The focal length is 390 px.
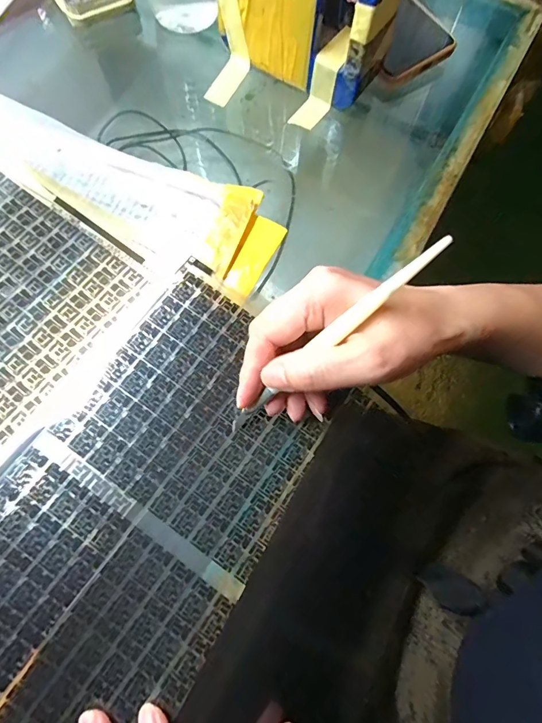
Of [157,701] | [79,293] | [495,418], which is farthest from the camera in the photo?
[495,418]

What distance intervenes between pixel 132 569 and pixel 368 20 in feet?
1.193

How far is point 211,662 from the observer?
0.339 m

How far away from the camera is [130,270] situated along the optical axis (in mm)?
262

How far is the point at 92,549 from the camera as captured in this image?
214 millimetres

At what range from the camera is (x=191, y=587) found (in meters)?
0.212

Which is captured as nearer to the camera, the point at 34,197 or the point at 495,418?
the point at 34,197

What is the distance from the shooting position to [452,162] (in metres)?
0.313

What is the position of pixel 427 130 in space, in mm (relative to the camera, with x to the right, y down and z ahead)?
(213, -315, 536)

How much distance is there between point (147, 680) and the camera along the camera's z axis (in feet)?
0.661

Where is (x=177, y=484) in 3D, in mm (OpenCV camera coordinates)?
(-53, 70, 225)

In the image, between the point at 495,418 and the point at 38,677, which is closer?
the point at 38,677

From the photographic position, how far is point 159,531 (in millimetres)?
219

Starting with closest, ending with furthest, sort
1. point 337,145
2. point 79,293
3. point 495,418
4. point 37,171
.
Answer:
point 79,293
point 37,171
point 337,145
point 495,418

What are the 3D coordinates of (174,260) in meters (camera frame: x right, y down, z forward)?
(-0.065, -0.068, 0.265)

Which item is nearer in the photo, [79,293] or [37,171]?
[79,293]

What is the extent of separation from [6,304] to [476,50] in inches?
20.81

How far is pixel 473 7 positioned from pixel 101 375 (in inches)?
19.81

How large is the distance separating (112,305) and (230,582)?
18.1cm

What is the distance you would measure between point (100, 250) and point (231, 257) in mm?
89

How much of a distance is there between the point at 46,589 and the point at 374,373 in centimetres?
20.4

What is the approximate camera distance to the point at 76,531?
21.6 centimetres

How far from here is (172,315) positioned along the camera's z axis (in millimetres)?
254
